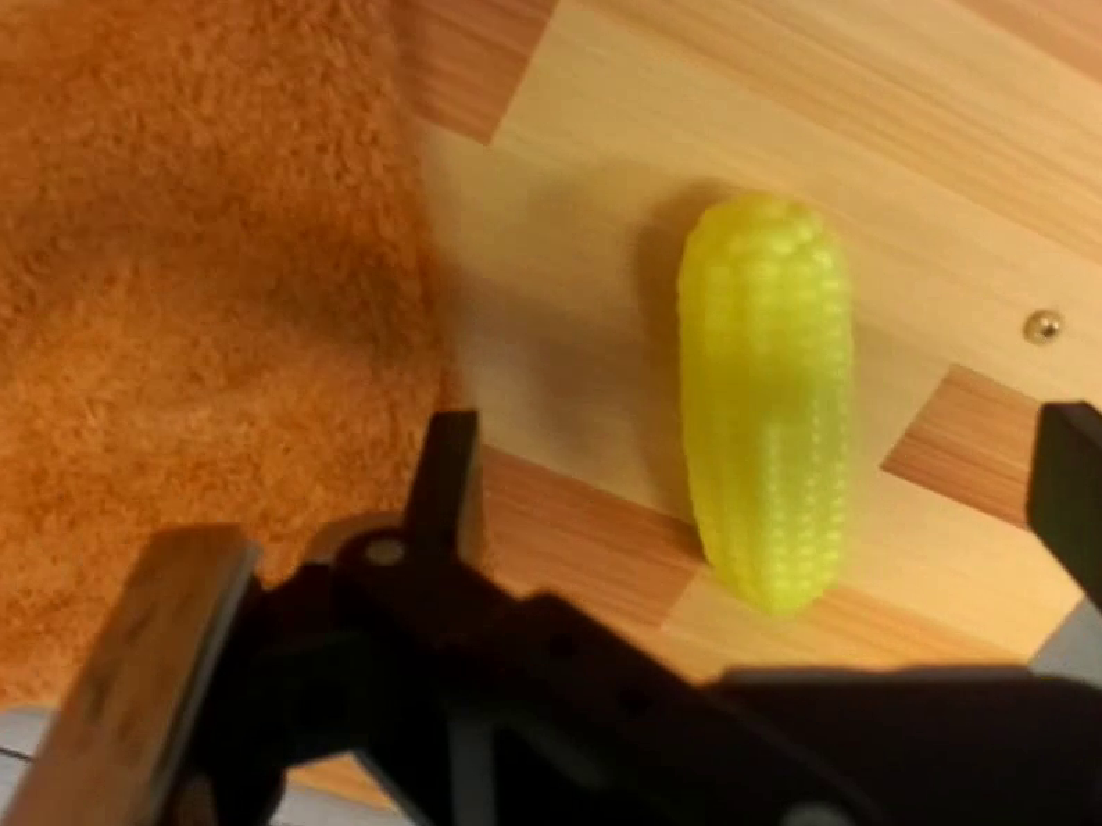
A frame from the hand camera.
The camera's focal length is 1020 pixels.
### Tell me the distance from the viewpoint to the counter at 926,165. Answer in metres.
Around 0.208 m.

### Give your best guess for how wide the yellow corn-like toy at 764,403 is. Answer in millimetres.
Around 35 mm.

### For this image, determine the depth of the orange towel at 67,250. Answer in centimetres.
Around 18.1 cm.

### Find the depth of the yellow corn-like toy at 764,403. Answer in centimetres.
Around 19.9 cm.

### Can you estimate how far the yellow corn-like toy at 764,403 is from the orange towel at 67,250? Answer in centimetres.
Around 13.1 cm.

